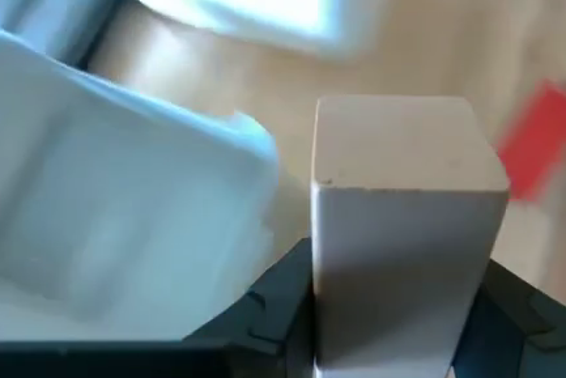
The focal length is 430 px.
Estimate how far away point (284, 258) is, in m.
0.091
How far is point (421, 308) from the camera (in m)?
0.077
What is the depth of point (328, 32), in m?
0.240
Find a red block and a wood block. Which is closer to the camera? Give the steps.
Red block: pixel (549, 128), depth: about 22.8 cm
Wood block: pixel (409, 178), depth: about 6.4 cm
Comparison: 6.4 < 22.8
Closer: wood block
